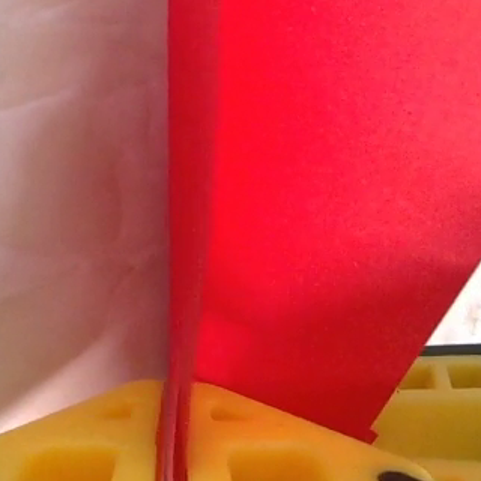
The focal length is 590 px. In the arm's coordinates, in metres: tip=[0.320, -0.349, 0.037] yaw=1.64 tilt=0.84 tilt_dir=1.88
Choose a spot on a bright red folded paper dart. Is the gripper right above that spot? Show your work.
Bright red folded paper dart: at (359, 98)
Going straight down, the gripper lands at: (88, 361)
Offset right in the picture ≈ 0.027 m
Offset up in the picture ≈ 0.047 m
Picture right, in the arm's axes = (cos(yaw), sin(yaw)) = (cos(1.64), sin(1.64)) = (-0.069, 0.998)
Picture up, in the arm's axes = (-sin(yaw), cos(yaw)) = (-0.998, -0.069)
Move = offset right × picture right + offset up × picture up = 0.027 × (-0.069, 0.998) + 0.047 × (-0.998, -0.069) = (-0.049, 0.024) m
New position = tip + move = (0.320, -0.349) + (-0.049, 0.024) = (0.271, -0.325) m
Distance to move = √((-0.049)² + 0.024²) = 0.055 m
Lined up (within 0.02 m)? 0.055 ≥ 0.02, so no
